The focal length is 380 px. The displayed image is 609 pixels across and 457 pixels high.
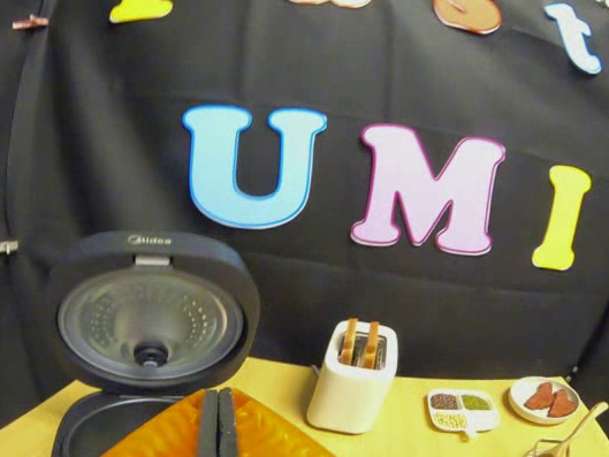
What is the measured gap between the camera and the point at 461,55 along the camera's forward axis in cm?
77.1

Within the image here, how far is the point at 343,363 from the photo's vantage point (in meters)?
0.601

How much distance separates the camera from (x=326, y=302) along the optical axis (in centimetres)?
88.1

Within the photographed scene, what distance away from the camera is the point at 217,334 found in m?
0.412

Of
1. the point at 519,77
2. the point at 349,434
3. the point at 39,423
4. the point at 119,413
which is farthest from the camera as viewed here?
the point at 519,77

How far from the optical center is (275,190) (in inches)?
33.70

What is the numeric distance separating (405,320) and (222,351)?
1.883 ft

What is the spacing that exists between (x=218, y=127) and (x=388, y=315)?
0.656 metres

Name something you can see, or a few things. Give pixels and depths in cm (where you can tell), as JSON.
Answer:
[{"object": "white toaster", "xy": [352, 375], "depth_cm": 55.7}, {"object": "wooden spoon", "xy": [572, 427]}, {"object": "dark rice cooker", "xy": [108, 433], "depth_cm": 32.1}, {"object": "divided dish", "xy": [463, 408], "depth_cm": 63.7}]

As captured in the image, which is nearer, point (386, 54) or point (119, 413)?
point (119, 413)

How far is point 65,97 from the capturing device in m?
0.810

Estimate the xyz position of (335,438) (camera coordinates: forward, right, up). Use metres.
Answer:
(0.569, 0.077, -0.421)

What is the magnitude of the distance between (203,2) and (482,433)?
51.30 inches

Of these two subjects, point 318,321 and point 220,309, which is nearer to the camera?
point 220,309

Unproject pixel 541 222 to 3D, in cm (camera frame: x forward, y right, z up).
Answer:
(81.2, 61.7, 1.5)

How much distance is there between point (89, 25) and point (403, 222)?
3.513ft

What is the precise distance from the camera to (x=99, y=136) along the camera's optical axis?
830 millimetres

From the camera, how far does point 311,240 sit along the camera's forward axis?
865mm
